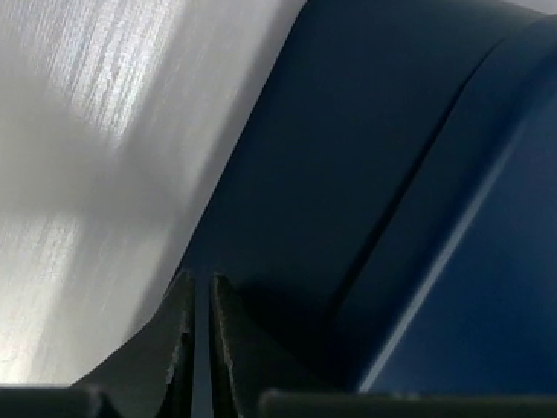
Prompt: is the box at [457, 197] behind pixel [200, 84] depth-wise
Response: no

Prompt: How far away does pixel [312, 305] sit from the point where this was shot? Roughly is fine.
Response: The z-distance from the camera to pixel [312, 305] is 13 centimetres.

Prompt: the depth at pixel [463, 177]? Roughly is fine.
Response: The range from the camera to pixel [463, 177] is 11 centimetres.

Prompt: In the actual world, the box at [457, 197] is how far from pixel [174, 6]? Roughly is fine.
Response: The estimated distance from pixel [174, 6] to the box at [457, 197] is 7 centimetres.

Prompt: Tell me the distance from the camera to pixel [174, 6]. Roughly is fine.
Response: The distance between the lens and pixel [174, 6] is 13 centimetres.

Prompt: I need to know if pixel [48, 322] is closer than 8.5 centimetres to the camera.
Response: no

Prompt: So how far away from us is pixel [177, 302] in this picture? Roughly is fine.
Response: The camera is separated from pixel [177, 302] by 12 centimetres.

Prompt: How far away does pixel [154, 281] sit from the point where this was shot? Roughly is fine.
Response: The distance between the lens and pixel [154, 281] is 17 centimetres.

